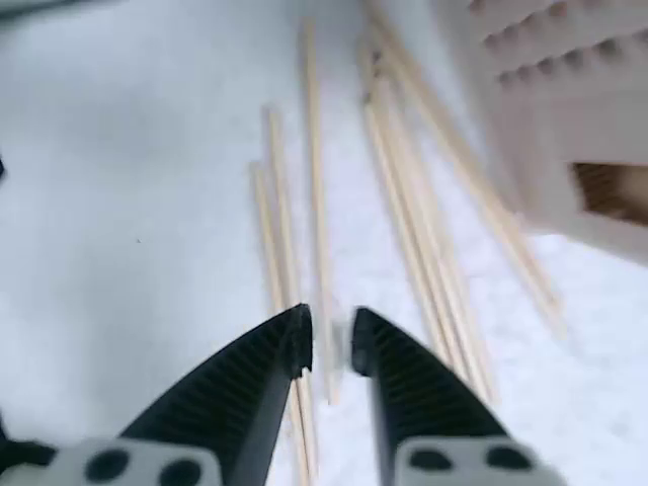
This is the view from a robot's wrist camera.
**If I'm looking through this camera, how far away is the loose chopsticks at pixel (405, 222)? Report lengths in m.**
Around 0.247m

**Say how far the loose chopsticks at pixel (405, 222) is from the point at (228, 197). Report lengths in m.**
Around 0.096m

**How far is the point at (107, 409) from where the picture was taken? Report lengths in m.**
Around 0.256m

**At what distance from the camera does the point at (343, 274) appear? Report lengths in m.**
Around 0.251m

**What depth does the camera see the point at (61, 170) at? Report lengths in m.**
Around 0.231m

